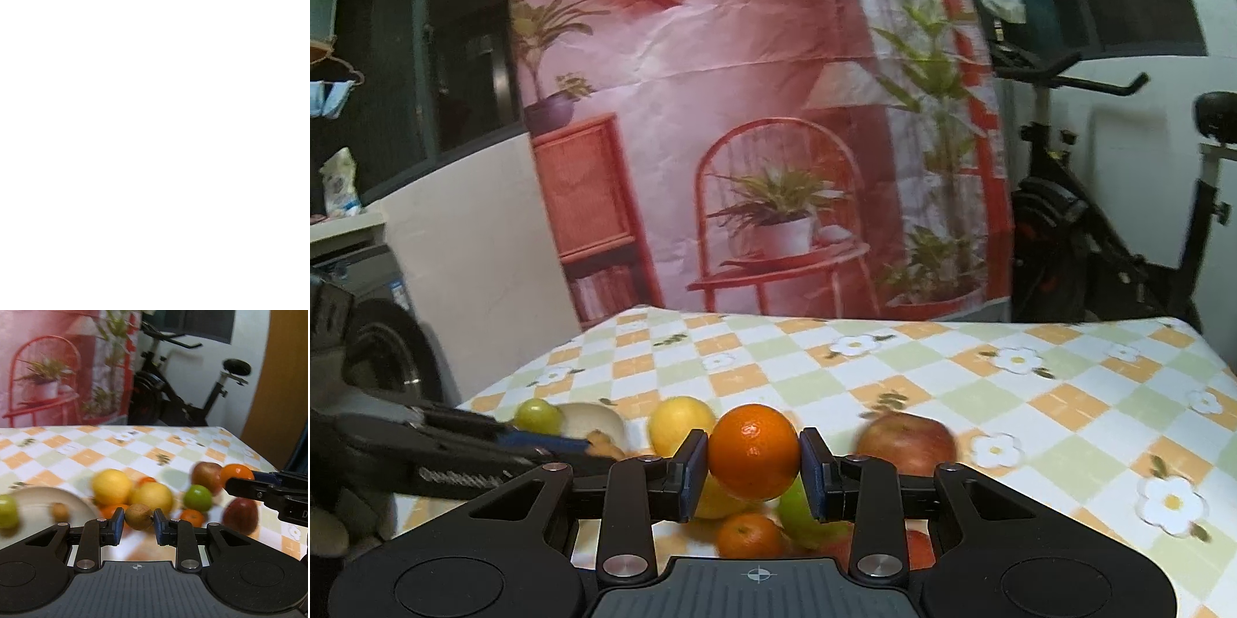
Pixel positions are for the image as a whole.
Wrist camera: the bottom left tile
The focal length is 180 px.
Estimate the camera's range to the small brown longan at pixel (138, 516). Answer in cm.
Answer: The z-distance from the camera to the small brown longan at pixel (138, 516) is 14.7 centimetres.
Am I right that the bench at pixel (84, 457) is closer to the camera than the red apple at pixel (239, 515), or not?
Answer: No
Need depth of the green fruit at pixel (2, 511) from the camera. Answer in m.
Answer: The camera is separated from the green fruit at pixel (2, 511) by 0.153 metres.
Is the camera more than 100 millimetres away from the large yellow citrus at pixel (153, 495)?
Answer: Yes
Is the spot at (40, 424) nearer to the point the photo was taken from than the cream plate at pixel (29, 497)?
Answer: No
